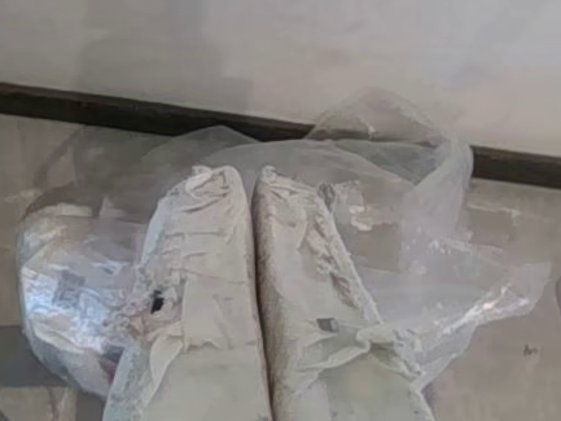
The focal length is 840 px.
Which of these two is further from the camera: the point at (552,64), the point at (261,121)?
The point at (261,121).
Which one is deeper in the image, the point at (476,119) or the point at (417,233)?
The point at (476,119), I'd say.
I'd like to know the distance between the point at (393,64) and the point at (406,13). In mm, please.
Roughly 69 mm in a straight line.
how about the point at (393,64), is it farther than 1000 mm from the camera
No
